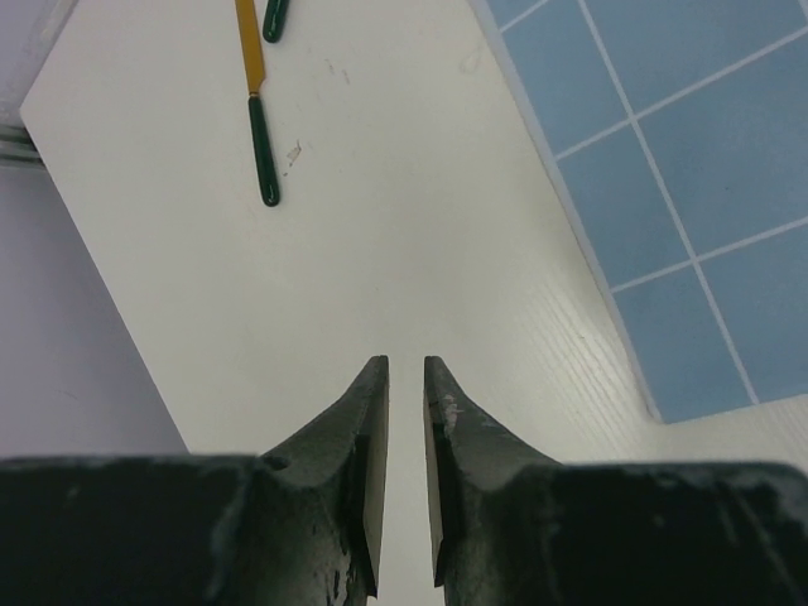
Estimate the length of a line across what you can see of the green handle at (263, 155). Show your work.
True span ~ 8.5 cm
Edge pixels: (254, 94), (272, 207)
Span in the image = sqrt((272 - 254)**2 + (207 - 94)**2) = 114 px
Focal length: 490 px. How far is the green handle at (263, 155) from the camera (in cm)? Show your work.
Depth = focal length * true span / span in the image = 490 * 8.5 / 114 = 36.5 cm
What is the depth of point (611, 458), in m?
0.290
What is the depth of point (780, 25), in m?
0.228
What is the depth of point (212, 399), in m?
0.441
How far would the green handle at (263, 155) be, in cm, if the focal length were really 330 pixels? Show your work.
Depth = focal length * true span / span in the image = 330 * 8.5 / 114 = 24.6 cm
